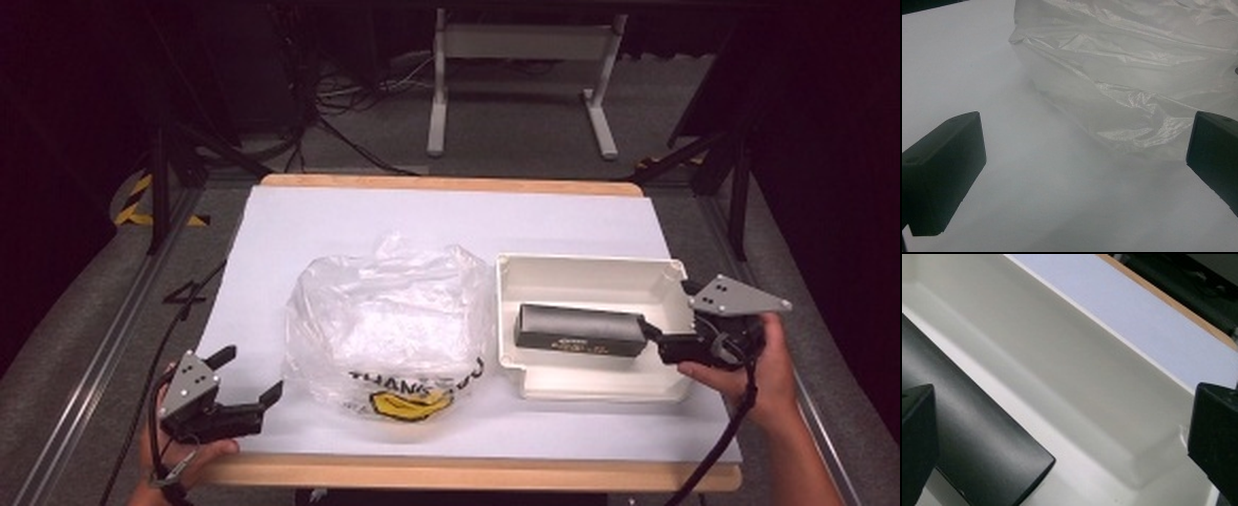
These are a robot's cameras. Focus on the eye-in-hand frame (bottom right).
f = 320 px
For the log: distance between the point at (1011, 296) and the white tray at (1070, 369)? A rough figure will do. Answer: about 7 cm
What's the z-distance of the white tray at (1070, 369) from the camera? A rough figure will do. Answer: about 25 cm
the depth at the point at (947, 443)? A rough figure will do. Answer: about 15 cm
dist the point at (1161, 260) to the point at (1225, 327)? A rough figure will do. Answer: about 59 cm
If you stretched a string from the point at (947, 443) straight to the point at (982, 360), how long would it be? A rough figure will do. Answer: about 12 cm
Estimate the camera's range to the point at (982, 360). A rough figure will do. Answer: about 26 cm
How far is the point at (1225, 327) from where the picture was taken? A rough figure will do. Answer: about 194 cm
